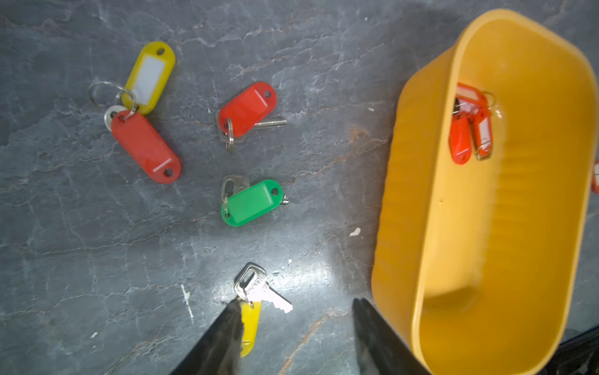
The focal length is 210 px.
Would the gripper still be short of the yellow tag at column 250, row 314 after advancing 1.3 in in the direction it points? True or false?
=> True.
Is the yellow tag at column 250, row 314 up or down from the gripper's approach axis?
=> Down.
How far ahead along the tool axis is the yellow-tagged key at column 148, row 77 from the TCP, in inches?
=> 3.5 in.
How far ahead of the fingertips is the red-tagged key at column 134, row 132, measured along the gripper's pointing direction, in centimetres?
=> 7.2 cm.
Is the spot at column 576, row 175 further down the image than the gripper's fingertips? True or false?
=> False.
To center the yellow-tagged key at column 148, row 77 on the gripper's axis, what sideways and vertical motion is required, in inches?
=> Left: 3.8 in, up: 3.4 in.
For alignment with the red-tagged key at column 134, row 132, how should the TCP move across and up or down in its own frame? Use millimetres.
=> Left: 104 mm, up: 58 mm.
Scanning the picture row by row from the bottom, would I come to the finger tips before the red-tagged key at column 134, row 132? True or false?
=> True.
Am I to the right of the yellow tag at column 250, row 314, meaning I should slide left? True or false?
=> True.
